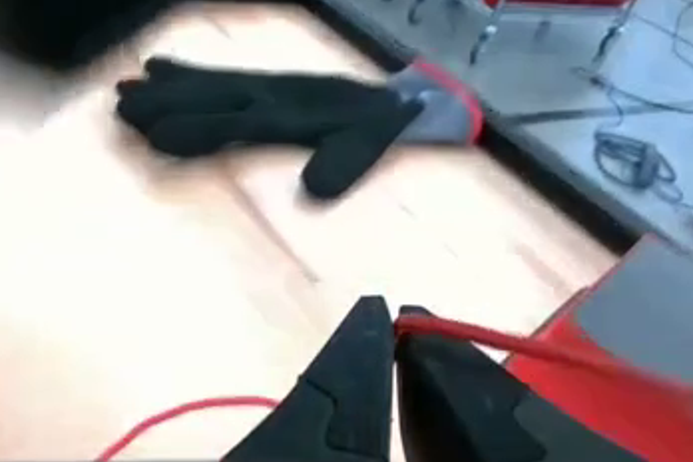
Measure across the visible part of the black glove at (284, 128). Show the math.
Actual span ≈ 14.5 cm
Endpoints: (118, 95), (385, 149)
Span in pixels = √((385 - 118)² + (149 - 95)²) = 272 px
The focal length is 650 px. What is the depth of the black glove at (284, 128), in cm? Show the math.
Depth = focal length · actual span / span in pixels = 650 · 14.5 / 272 = 34.7 cm
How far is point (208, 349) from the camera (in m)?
0.230
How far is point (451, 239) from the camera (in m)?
0.328
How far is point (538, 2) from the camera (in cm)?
296.7
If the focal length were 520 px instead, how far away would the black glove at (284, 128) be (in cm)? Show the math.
Depth = focal length · actual span / span in pixels = 520 · 14.5 / 272 = 27.7 cm
